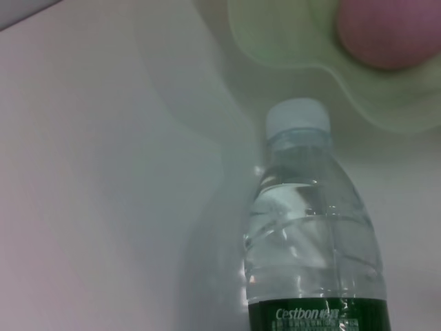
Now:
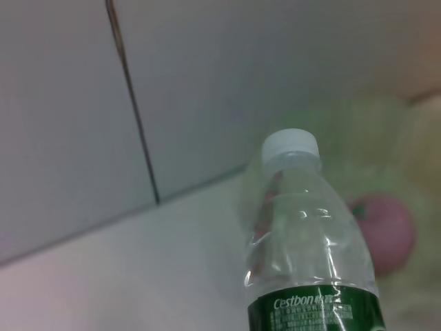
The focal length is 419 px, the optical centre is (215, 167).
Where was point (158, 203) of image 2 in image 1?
out of view
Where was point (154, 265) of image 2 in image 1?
[75, 91]
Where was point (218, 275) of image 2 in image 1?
[169, 99]
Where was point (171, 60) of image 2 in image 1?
out of view
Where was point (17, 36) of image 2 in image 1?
out of view
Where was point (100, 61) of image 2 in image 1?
out of view
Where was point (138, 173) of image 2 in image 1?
out of view
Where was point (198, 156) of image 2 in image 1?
out of view
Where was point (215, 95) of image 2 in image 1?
out of view
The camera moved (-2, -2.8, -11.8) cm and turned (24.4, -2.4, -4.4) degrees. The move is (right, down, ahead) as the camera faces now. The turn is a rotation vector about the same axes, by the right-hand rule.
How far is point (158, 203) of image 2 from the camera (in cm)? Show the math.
Same point in image 1: out of view, so can't triangulate
Depth ≈ 42.6 cm
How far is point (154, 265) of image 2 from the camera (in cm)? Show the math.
Same point in image 1: (75, 91)
Lens distortion: small
With the camera's turn undone = (75, 91) rotated by (-24.4, 2.4, 4.4) degrees = (93, 262)
Parallax in x = 93 - 154 = -61 px
Pixels from centre = 93 - 215 = -122 px
Depth = (focal length * move right - pixels from centre * move ahead) / parallax = (419 * (-2) - (-122) * (-11.8)) / (-61) = (-838 - 1439.6) / (-61) = -2277.6 / (-61) = 37.3 cm
